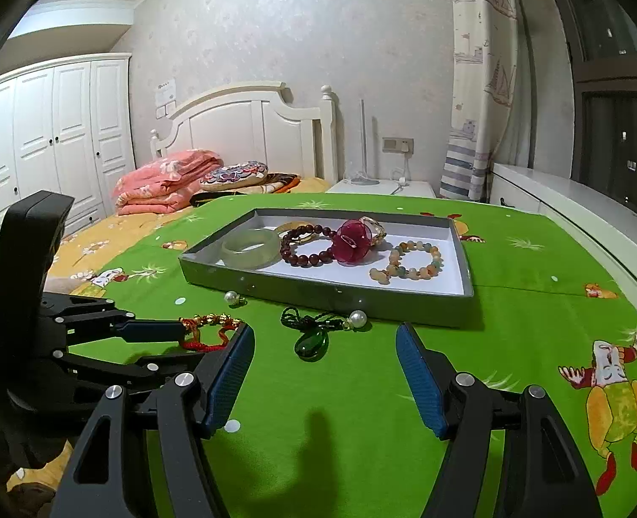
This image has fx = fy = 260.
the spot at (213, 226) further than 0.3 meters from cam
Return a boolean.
True
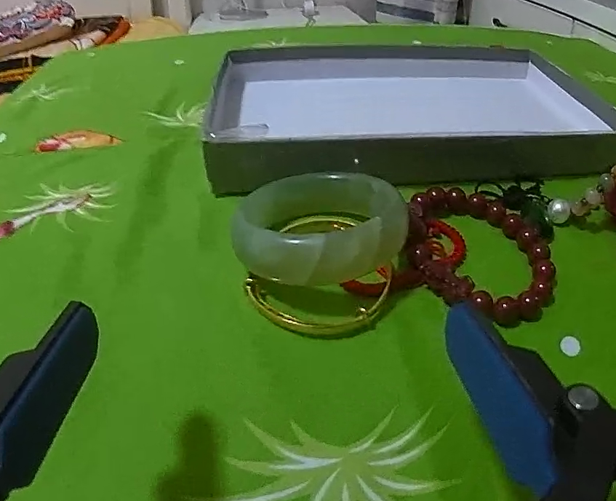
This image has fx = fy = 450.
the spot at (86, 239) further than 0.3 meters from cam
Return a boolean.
False
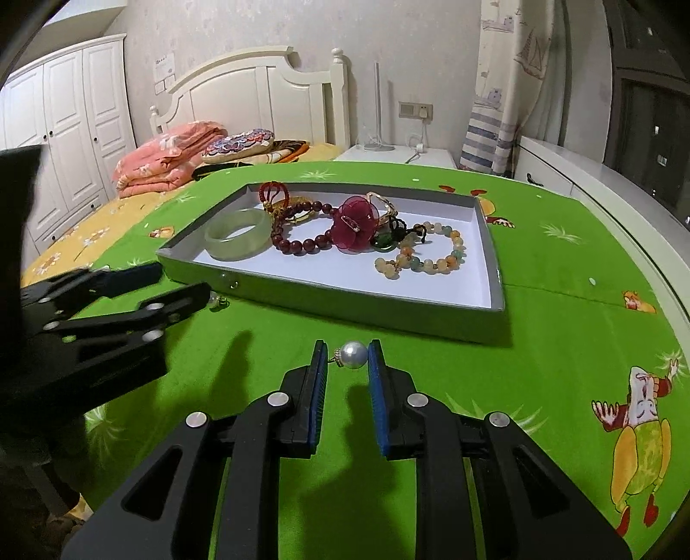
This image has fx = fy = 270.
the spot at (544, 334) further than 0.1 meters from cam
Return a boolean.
True
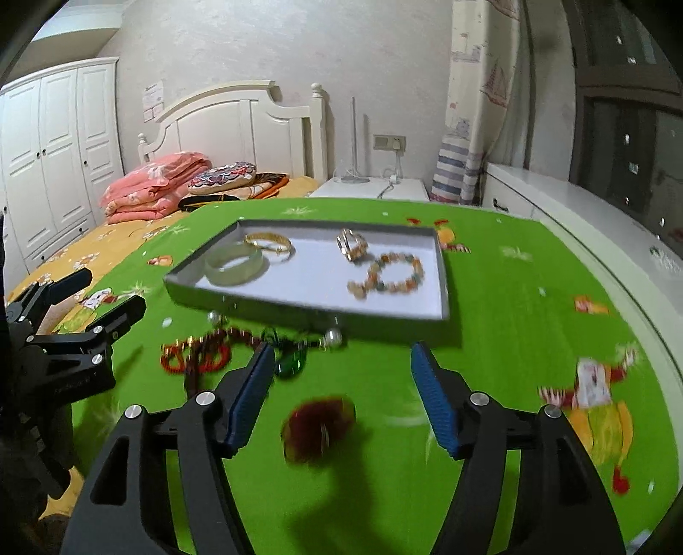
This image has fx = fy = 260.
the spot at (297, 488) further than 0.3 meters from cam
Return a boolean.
False
